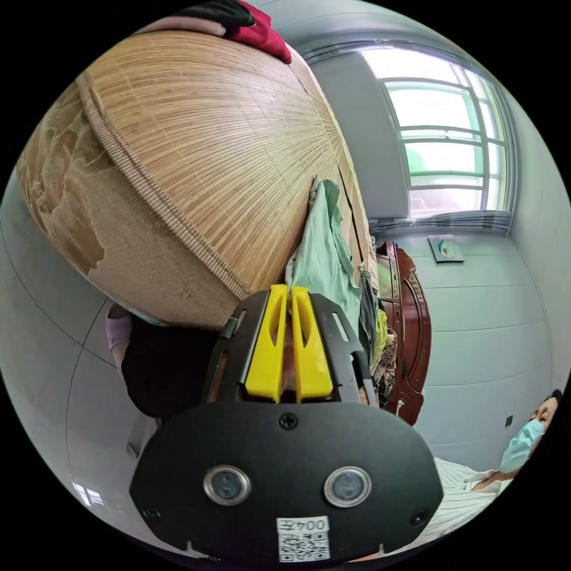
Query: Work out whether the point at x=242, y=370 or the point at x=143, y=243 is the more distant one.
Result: the point at x=143, y=243
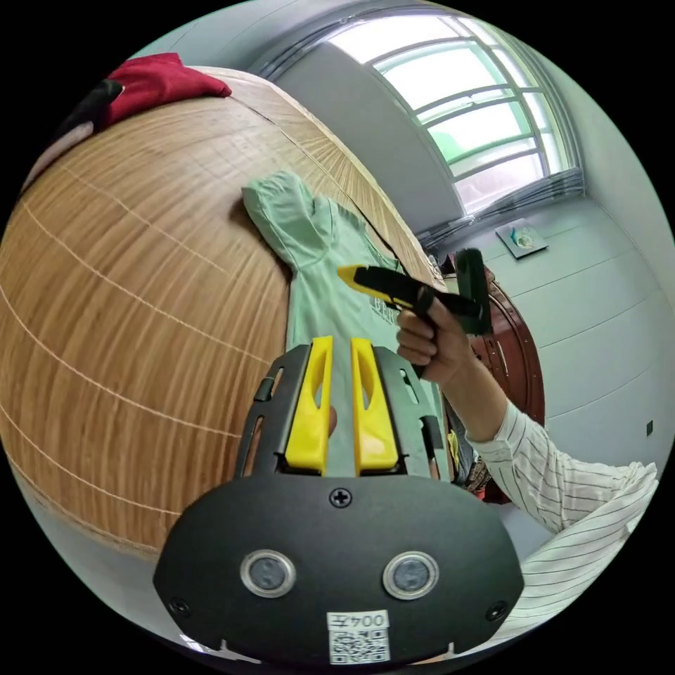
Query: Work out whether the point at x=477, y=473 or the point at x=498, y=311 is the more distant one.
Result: the point at x=498, y=311
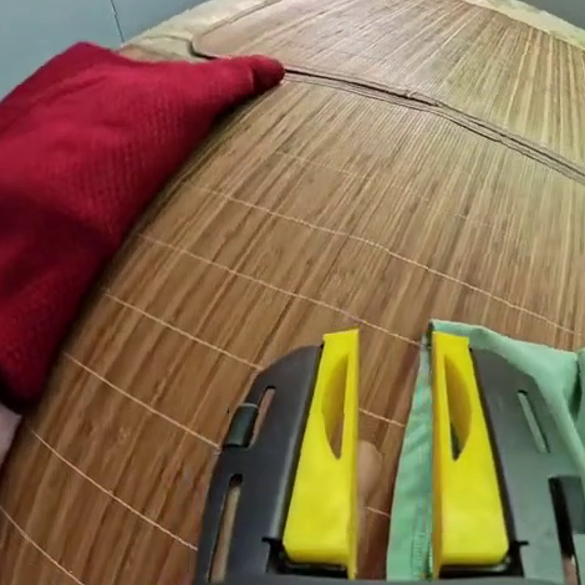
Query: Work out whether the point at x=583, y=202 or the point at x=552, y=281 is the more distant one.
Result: the point at x=583, y=202
